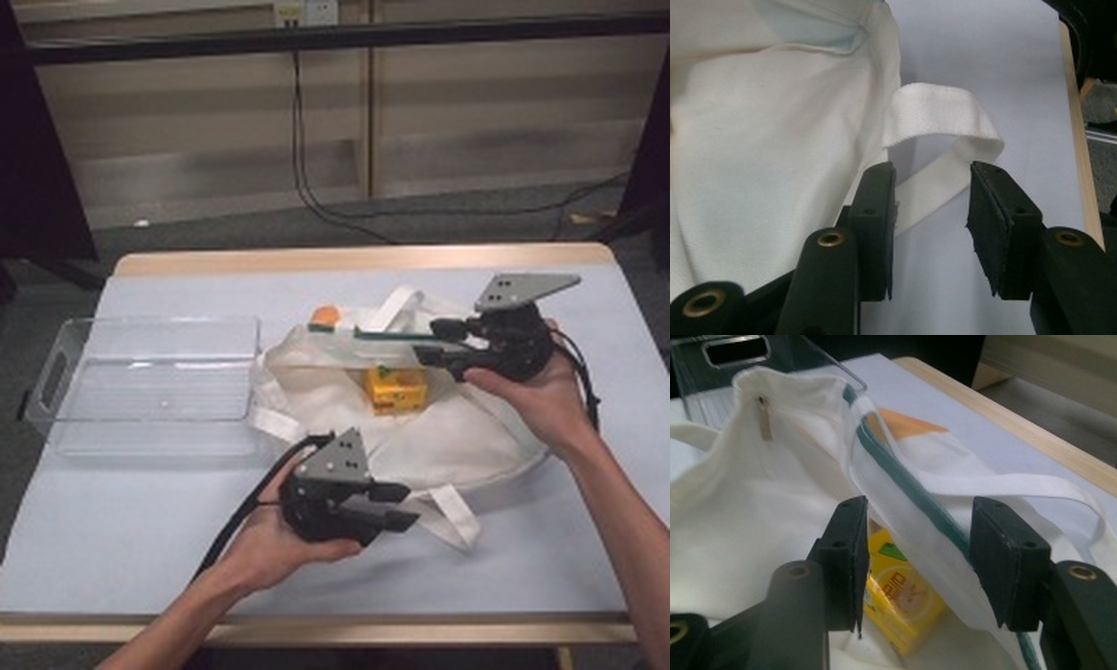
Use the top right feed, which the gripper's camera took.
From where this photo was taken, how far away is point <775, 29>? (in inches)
~8.4 inches
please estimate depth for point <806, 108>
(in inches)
~7.4 inches
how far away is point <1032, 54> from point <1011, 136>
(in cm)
~11.4 centimeters
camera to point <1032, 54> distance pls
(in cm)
~27.7 centimeters
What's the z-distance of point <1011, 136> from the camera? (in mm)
~210 millimeters
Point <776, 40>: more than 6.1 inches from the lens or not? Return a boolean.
true
